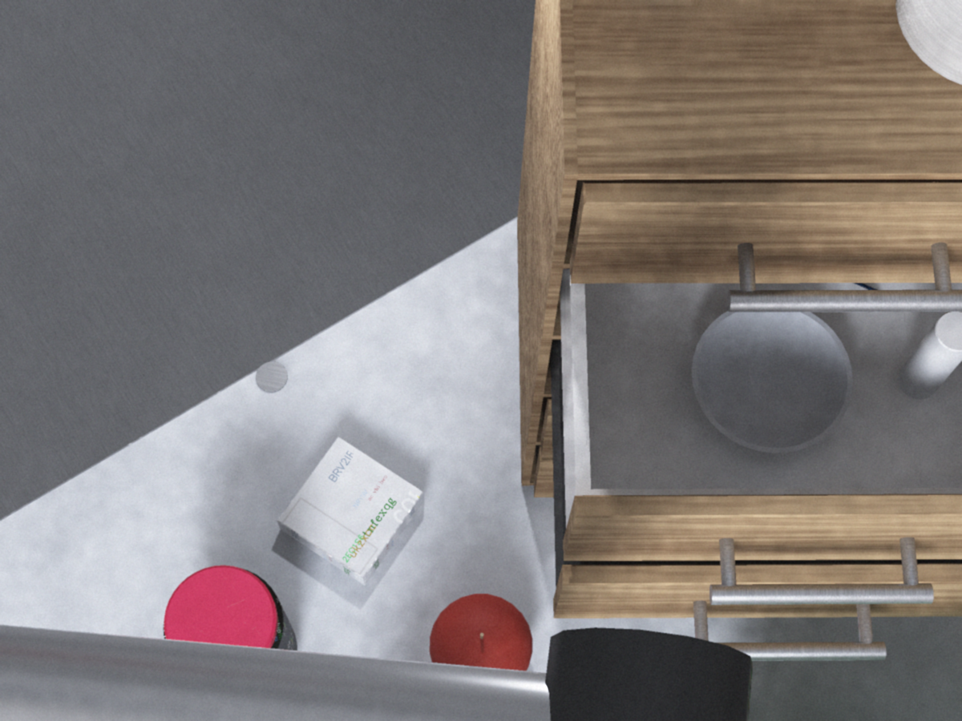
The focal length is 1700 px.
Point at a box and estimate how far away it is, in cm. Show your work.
Pixel: (351, 510)
Edge pixels: (320, 555), (381, 464)
Size in the image = √((381 - 320)² + (555 - 464)²) = 110 px
True size ≈ 8.4 cm
Distance from the camera = focal length · true size / size in the image = 1700 · 8.4 / 110 = 129.8 cm
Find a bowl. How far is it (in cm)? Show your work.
Pixel: (772, 379)
Edge pixels: (692, 381), (852, 382)
Size in the image = √((852 - 692)² + (382 - 381)²) = 160 px
True size ≈ 9.2 cm
Distance from the camera = focal length · true size / size in the image = 1700 · 9.2 / 160 = 97.7 cm
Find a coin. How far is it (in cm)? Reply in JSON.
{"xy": [272, 376], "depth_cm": 135.4}
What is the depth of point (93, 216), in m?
2.152
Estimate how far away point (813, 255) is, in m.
0.868
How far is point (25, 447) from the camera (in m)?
2.049
